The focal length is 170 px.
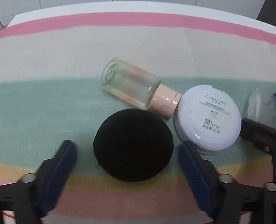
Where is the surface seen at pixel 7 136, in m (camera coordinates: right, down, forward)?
(-0.112, 0.024, 0.118)

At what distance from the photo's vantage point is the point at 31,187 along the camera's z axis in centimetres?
6.6

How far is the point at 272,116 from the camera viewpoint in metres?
0.133

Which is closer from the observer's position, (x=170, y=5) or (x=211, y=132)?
(x=211, y=132)

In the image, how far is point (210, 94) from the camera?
0.128 meters

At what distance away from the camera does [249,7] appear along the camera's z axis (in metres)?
0.742

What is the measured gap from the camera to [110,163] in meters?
0.108

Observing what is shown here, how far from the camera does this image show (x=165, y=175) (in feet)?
0.383

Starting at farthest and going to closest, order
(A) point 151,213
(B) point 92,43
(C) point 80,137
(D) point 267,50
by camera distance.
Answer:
1. (D) point 267,50
2. (B) point 92,43
3. (C) point 80,137
4. (A) point 151,213

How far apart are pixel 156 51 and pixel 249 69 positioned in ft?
0.373

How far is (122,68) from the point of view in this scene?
128 mm

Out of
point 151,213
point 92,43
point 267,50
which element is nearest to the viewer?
point 151,213

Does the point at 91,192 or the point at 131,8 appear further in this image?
the point at 131,8

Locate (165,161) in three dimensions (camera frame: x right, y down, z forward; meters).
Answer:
(0.019, 0.033, 0.112)

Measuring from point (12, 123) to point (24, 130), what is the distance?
16 mm

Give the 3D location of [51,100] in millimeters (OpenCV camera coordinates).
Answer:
(-75, -9, 137)

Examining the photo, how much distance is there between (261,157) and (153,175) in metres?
0.102

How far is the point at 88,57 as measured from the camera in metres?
0.161

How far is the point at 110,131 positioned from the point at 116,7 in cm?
18.3

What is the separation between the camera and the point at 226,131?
117 mm

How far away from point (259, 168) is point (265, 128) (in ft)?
0.139

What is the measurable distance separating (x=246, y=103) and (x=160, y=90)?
0.096 metres
